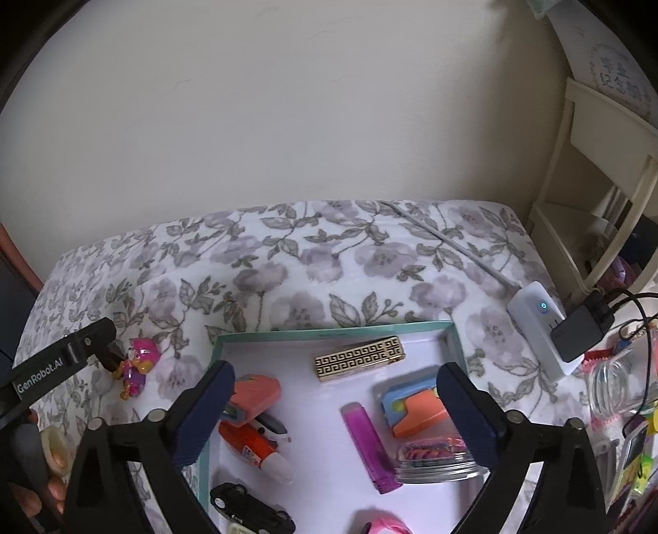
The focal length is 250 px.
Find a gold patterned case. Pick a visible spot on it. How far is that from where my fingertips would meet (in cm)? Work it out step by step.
Where the fingertips would meet: pixel (335, 359), depth ≈ 12.9 cm
Gold patterned case: pixel (360, 357), depth ≈ 21.7 cm
Ahead = object depth − fingertip depth = 21.7 − 12.9 = 8.8 cm
Right of the fingertips ≈ 2.2 cm
Down from the fingertips ≈ 2.3 cm
Total distance = √(ahead² + right² + down²) = √(8.8² + 2.2² + 2.3²) = 9.4 cm
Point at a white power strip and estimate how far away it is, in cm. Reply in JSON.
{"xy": [543, 328], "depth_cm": 19.5}
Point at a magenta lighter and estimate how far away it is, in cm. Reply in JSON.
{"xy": [368, 443], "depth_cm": 17.7}
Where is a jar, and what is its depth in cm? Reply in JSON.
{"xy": [435, 458], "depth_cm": 12.2}
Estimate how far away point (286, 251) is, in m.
0.33
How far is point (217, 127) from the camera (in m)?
0.30
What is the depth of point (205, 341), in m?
0.26
